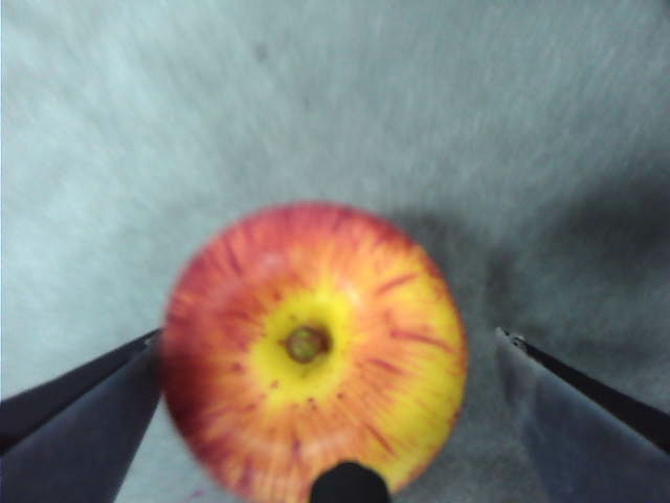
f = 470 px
i need the depth for the apple at (313,352)
(Unit: mm)
94 millimetres
